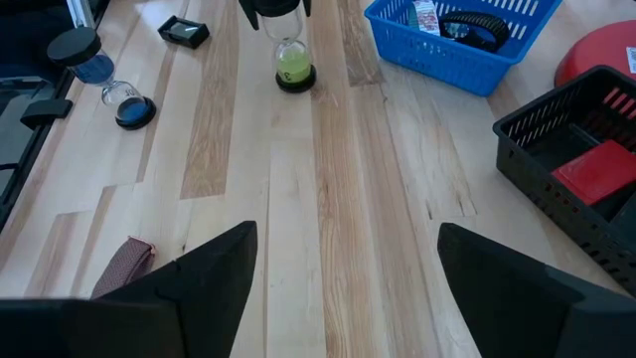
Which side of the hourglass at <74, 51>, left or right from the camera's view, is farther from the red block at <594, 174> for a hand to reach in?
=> left
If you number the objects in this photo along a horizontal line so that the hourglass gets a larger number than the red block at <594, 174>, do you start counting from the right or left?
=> right
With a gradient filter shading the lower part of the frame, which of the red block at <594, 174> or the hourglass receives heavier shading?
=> the red block
